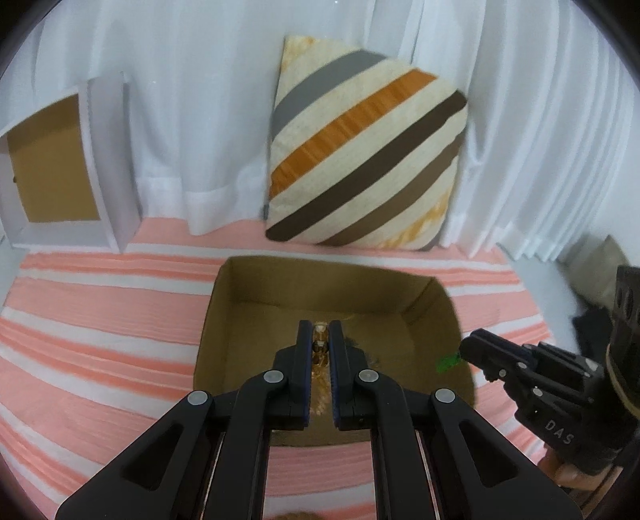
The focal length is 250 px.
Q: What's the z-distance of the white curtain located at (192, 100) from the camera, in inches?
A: I'd estimate 11.1 inches.
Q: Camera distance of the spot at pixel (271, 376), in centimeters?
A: The camera is 7.5 centimeters from the spot at pixel (271, 376).
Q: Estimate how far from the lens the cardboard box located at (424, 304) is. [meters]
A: It's roughly 0.343 meters from the lens.
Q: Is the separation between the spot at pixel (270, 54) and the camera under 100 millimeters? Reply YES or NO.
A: NO
